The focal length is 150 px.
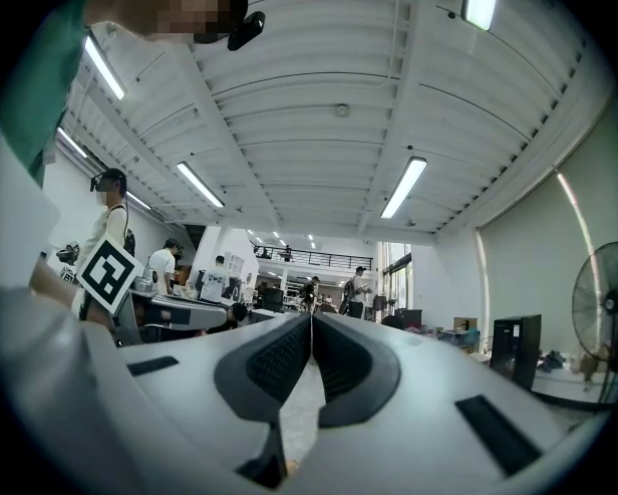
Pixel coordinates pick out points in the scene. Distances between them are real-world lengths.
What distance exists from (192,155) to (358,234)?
3556 mm

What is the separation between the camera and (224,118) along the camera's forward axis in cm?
127.9

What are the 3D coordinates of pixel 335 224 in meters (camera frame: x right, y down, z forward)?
(0.616, -0.534, 3.417)

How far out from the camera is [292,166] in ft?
6.425

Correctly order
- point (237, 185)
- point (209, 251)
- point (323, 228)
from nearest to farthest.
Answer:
point (237, 185) < point (323, 228) < point (209, 251)

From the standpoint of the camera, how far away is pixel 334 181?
2.119 metres

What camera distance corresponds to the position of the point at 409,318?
286.0cm

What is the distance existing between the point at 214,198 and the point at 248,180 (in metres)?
0.750

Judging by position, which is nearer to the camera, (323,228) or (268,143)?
(268,143)

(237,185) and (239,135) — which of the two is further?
(237,185)

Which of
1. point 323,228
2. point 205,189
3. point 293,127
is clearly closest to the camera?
point 293,127

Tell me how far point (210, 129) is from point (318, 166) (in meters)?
1.446

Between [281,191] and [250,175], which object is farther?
[281,191]

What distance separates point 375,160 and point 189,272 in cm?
488.5

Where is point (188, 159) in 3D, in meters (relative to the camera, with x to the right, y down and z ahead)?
(-2.065, -1.457, 1.919)

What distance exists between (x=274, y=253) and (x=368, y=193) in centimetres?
377.7

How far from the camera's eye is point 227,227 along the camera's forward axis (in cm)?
379.4

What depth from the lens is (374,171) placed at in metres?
1.773

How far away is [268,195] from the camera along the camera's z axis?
2.732 m

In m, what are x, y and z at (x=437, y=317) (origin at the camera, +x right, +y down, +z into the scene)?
(2.790, 1.585, 2.527)

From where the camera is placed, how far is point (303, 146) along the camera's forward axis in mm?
1605

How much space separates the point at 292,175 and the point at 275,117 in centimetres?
90.9

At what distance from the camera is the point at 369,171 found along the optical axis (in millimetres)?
1795
